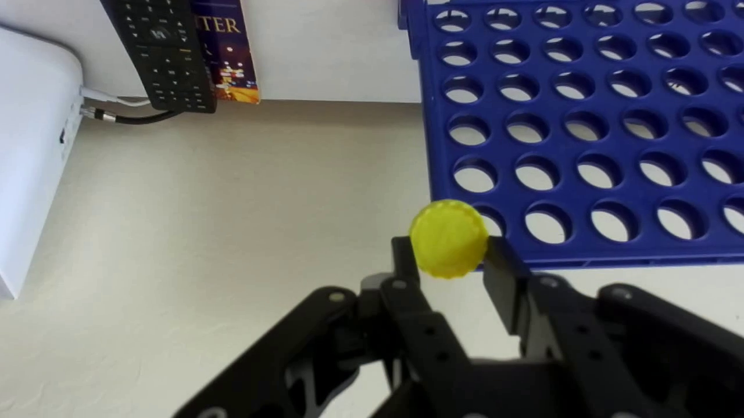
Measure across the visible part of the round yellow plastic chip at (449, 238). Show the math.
True size ≈ 3.2 cm
Opposite edges: (439, 200), (460, 276)
Apparent size = √((460 - 439)² + (276 - 200)²) = 79 px
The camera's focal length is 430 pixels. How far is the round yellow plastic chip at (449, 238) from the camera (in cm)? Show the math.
Distance from the camera = focal length · true size / apparent size = 430 · 3.2 / 79 = 17.4 cm
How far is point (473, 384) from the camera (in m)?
0.078
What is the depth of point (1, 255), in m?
0.308
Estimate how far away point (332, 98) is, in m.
0.453
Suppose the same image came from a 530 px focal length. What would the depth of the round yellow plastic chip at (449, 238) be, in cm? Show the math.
Distance from the camera = focal length · true size / apparent size = 530 · 3.2 / 79 = 21.5 cm
